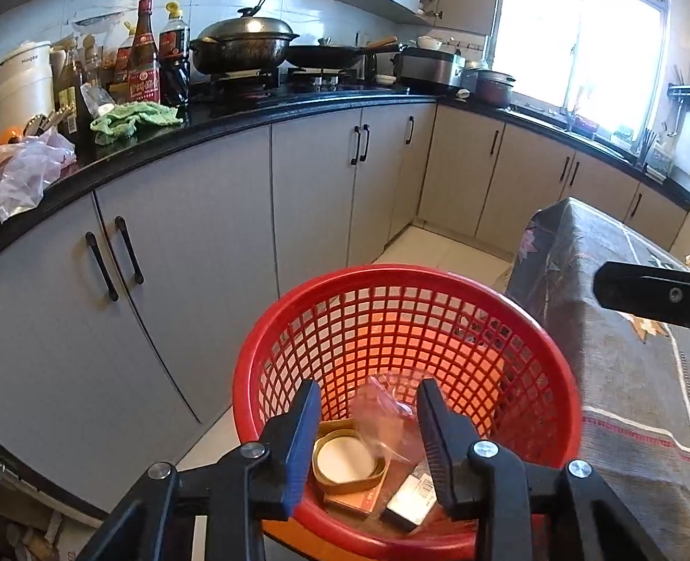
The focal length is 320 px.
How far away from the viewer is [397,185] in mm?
1384

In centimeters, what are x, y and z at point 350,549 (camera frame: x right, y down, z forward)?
(0.0, 10.4, 9.2)

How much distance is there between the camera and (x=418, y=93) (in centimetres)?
127.9

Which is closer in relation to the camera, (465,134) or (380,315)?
(380,315)

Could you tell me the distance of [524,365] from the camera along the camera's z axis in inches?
7.94

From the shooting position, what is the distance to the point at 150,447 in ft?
1.927

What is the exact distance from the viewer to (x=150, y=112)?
457mm

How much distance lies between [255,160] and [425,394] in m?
0.634

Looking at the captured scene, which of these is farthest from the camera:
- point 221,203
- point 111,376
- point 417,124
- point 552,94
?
point 552,94

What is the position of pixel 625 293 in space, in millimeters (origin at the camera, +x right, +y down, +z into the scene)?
(103, 2, 85)

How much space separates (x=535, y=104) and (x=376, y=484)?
86.28 inches

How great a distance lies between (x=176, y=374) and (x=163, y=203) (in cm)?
37.8

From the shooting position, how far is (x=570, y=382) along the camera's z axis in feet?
0.519

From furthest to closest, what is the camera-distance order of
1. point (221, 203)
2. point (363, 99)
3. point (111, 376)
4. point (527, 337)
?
point (363, 99) > point (221, 203) > point (111, 376) > point (527, 337)

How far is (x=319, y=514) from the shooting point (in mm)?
105

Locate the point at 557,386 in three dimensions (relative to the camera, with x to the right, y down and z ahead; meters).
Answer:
(0.136, 0.067, 0.165)

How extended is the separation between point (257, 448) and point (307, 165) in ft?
2.598

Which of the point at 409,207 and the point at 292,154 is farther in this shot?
the point at 409,207

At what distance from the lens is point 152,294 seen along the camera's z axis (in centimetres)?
51.2

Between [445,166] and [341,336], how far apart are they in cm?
154.3

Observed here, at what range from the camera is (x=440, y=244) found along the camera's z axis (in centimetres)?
172.0

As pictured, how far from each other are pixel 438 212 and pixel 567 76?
4.299 ft
